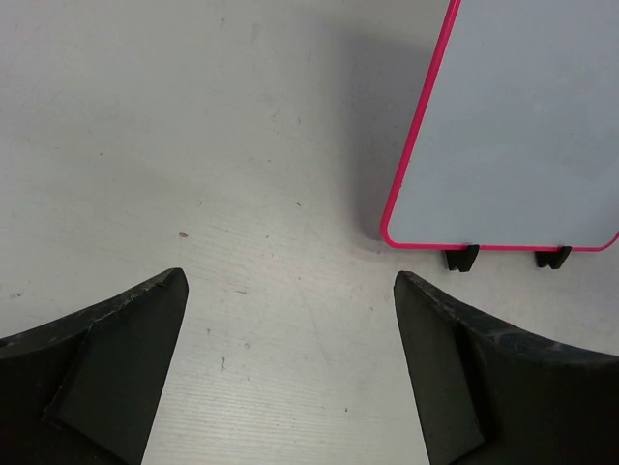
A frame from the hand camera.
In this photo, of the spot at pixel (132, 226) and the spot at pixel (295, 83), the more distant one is the spot at pixel (295, 83).
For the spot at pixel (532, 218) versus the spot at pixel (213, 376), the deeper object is the spot at pixel (532, 218).
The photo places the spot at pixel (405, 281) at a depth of 135 millimetres.
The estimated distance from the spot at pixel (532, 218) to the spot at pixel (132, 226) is 387 millimetres.
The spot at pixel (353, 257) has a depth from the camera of 365 millimetres.
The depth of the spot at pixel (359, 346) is 354 millimetres.
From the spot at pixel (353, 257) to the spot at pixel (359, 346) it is 83 millimetres.
